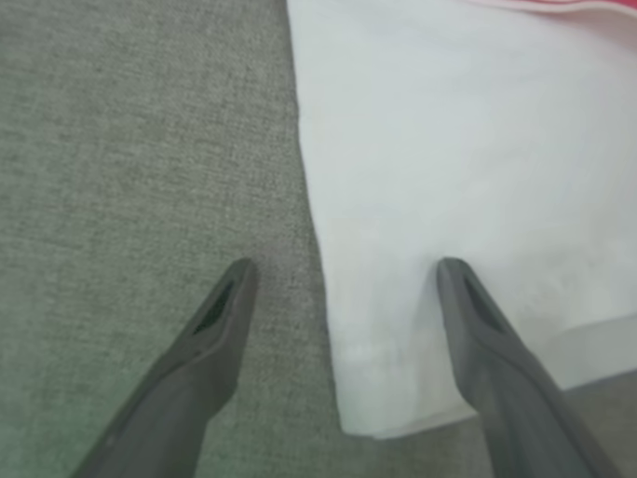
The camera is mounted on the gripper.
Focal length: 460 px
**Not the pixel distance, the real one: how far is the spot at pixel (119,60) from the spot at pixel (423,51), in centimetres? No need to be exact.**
8 cm.

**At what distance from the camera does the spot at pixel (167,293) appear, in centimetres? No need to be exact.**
9 cm.

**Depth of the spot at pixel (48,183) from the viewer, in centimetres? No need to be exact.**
10 cm.

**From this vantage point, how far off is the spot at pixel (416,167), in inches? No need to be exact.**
5 in.

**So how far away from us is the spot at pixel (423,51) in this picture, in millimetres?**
123 mm.

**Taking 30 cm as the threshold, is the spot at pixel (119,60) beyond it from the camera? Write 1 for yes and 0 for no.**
0

